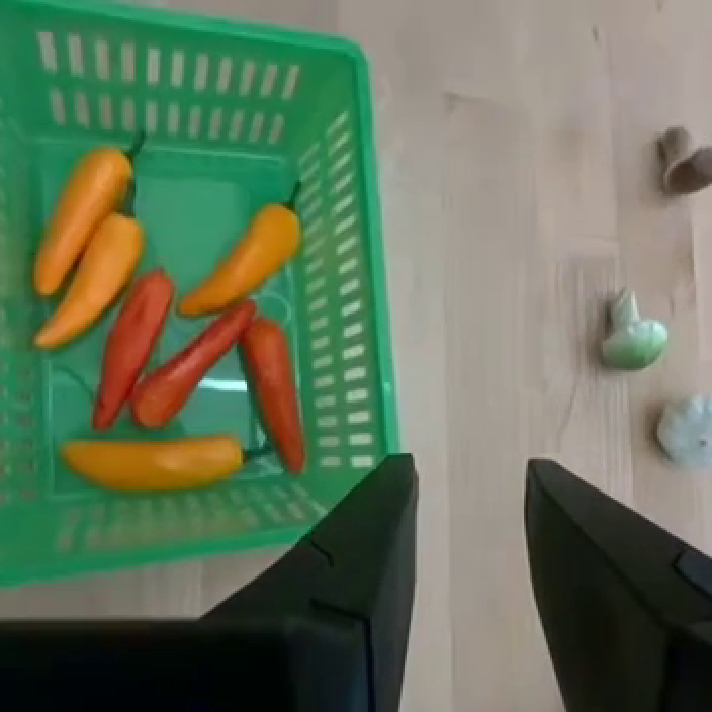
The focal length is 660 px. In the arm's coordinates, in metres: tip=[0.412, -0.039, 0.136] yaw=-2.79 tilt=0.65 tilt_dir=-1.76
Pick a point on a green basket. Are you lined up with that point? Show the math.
Green basket: pixel (73, 73)
Where the gripper would land if lowered vertically: (309, 486)
Error right in the picture ≈ -0.081 m
Error up in the picture ≈ 0.120 m
Picture right, in the arm's axes = (cos(yaw), sin(yaw)) = (cos(-2.79), sin(-2.79)) = (-0.939, -0.344)
Picture up, in the arm's axes = (-sin(yaw), cos(yaw)) = (0.344, -0.939)
Move = error right × picture right + error up × picture up = -0.081 × (-0.939, -0.344) + 0.120 × (0.344, -0.939) = (0.117, -0.085) m
Goal = tip + move = (0.412, -0.039) + (0.117, -0.085) = (0.529, -0.124) m
Distance to move = √(0.117² + (-0.085)²) = 0.145 m
Lined up (within 0.02 m)? 0.145 ≥ 0.02, so no
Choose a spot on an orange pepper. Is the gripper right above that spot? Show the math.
Orange pepper: pixel (268, 245)
Where the gripper would land if lowered vertically: (309, 486)
Error right in the picture ≈ -0.017 m
Error up in the picture ≈ 0.083 m
Picture right, in the arm's axes = (cos(yaw), sin(yaw)) = (cos(-2.79), sin(-2.79)) = (-0.939, -0.344)
Picture up, in the arm's axes = (-sin(yaw), cos(yaw)) = (0.344, -0.939)
Move = error right × picture right + error up × picture up = -0.017 × (-0.939, -0.344) + 0.083 × (0.344, -0.939) = (0.045, -0.072) m
Goal = tip + move = (0.412, -0.039) + (0.045, -0.072) = (0.457, -0.111) m
Distance to move = √(0.045² + (-0.072)²) = 0.085 m
Lined up (within 0.02 m)? 0.085 ≥ 0.02, so no
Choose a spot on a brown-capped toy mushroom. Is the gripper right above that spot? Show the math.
Brown-capped toy mushroom: pixel (694, 162)
Where the gripper would land if lowered vertically: (309, 486)
Error right in the picture ≈ 0.179 m
Error up in the picture ≈ 0.151 m
Picture right, in the arm's axes = (cos(yaw), sin(yaw)) = (cos(-2.79), sin(-2.79)) = (-0.939, -0.344)
Picture up, in the arm's axes = (-sin(yaw), cos(yaw)) = (0.344, -0.939)
Move = error right × picture right + error up × picture up = 0.179 × (-0.939, -0.344) + 0.151 × (0.344, -0.939) = (-0.116, -0.203) m
Goal = tip + move = (0.412, -0.039) + (-0.116, -0.203) = (0.296, -0.242) m
Distance to move = √((-0.116)² + (-0.203)²) = 0.234 m
Lined up (within 0.02 m)? 0.234 ≥ 0.02, so no
